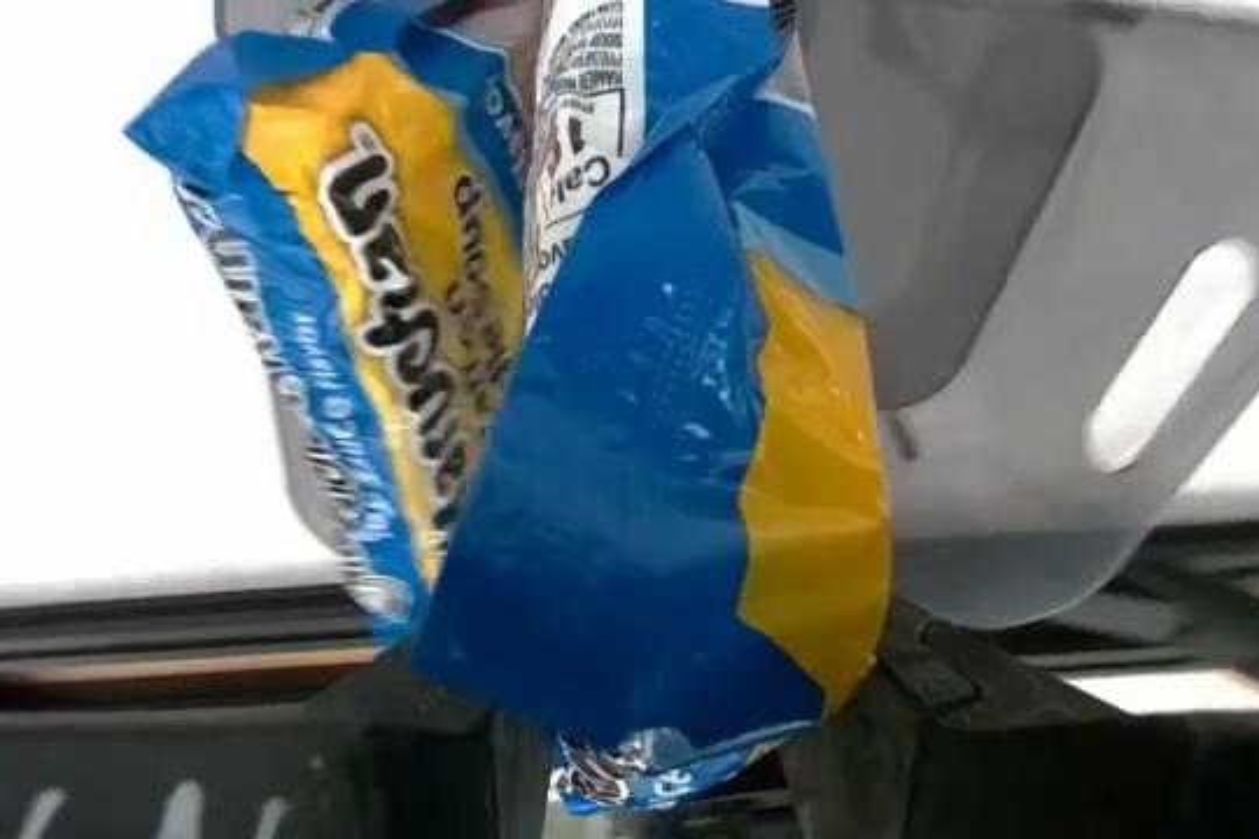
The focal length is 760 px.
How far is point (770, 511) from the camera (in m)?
0.06
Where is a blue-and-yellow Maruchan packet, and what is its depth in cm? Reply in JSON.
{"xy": [660, 602], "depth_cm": 6.2}
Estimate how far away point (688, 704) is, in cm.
6.2
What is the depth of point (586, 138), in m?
0.08
